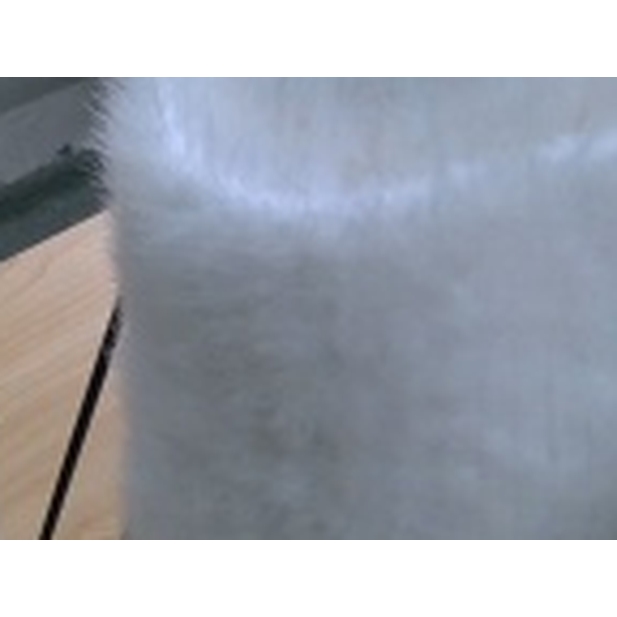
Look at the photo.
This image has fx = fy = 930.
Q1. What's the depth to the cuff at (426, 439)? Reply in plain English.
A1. About 0.095 m from the camera.

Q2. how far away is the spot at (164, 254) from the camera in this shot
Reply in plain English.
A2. 0.084 m or so.

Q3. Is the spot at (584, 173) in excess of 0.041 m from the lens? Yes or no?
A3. Yes.

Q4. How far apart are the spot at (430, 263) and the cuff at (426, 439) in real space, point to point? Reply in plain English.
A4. Somewhere around 0.019 m.

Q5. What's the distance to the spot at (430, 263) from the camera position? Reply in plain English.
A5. I'd say 0.087 m.

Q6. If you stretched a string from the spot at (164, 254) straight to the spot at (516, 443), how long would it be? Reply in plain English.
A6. It's about 0.042 m.

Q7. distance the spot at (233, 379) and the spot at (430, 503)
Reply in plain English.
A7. Close to 0.026 m.

